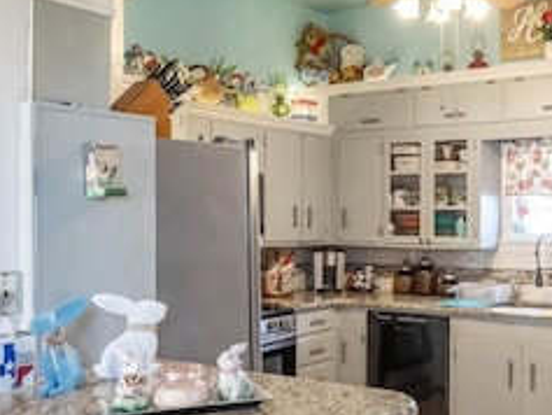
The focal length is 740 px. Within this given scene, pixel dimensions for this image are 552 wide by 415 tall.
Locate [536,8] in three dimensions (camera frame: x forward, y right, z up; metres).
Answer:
(4.69, 1.72, 1.31)

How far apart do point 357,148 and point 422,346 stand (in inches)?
62.2

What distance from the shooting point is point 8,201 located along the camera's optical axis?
2.09m

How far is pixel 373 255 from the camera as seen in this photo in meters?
5.60

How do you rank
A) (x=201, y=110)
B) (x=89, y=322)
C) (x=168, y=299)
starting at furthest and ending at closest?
(x=201, y=110) → (x=168, y=299) → (x=89, y=322)

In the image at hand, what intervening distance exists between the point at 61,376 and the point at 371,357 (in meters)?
3.16

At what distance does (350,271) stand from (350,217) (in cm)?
48

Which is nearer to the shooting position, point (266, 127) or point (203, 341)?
point (203, 341)

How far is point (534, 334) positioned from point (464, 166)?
1.29 meters

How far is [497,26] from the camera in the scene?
16.3 ft

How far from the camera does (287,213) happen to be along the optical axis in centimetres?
516

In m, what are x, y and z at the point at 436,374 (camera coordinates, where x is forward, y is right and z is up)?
(4.51, 1.01, -1.04)

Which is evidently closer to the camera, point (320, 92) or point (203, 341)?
point (203, 341)

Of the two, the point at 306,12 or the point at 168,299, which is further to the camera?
the point at 306,12

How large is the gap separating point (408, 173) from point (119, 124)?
126 inches

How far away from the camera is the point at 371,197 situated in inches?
210

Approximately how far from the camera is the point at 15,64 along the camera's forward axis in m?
2.11

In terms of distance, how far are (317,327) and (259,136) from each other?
130cm

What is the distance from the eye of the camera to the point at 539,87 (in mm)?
4484

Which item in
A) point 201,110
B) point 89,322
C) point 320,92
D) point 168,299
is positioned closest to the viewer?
point 89,322

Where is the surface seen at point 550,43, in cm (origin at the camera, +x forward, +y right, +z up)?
(445, 172, 103)

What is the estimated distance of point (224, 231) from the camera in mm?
3132

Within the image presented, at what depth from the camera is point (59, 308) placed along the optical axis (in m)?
2.08
